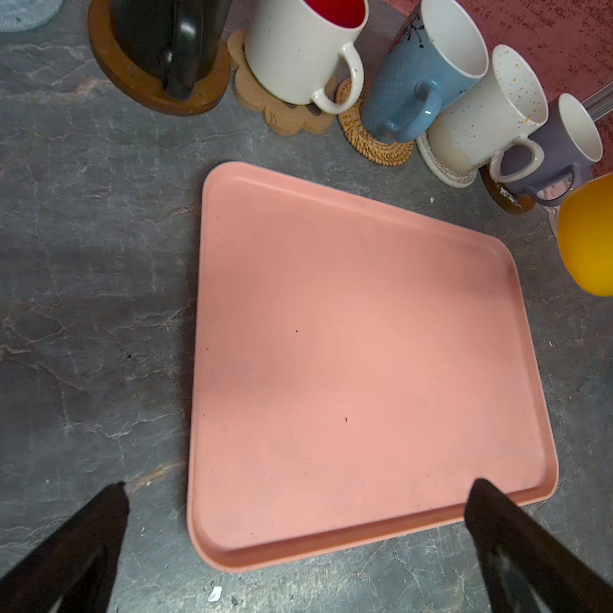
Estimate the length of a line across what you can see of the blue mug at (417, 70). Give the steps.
True span ≈ 7.2 cm
Edge pixels: (392, 45), (450, 104)
Span in pixels = √((450 − 392)² + (104 − 45)²) = 83 px
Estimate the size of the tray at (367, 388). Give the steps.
True span ≈ 27.8 cm
Edge pixels: (370, 541), (386, 204)
Span in pixels = √((386 − 370)² + (541 − 204)²) = 337 px
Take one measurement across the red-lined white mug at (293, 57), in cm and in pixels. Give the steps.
True span ≈ 10.0 cm
Edge pixels: (245, 57), (359, 57)
Span in pixels = 359 − 245 = 114 px
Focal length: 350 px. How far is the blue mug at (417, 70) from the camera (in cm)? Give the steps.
Distance = focal length × true span / span in pixels = 350 × 7.2 / 83 = 30.4 cm
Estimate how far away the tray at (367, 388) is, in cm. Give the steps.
Distance = focal length × true span / span in pixels = 350 × 27.8 / 337 = 28.9 cm
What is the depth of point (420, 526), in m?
0.273
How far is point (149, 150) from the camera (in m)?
0.264
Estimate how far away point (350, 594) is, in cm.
24.6
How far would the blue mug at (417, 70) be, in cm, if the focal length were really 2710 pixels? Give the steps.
Distance = focal length × true span / span in pixels = 2710 × 7.2 / 83 = 235.1 cm
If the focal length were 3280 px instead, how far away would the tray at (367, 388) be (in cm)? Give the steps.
Distance = focal length × true span / span in pixels = 3280 × 27.8 / 337 = 270.6 cm
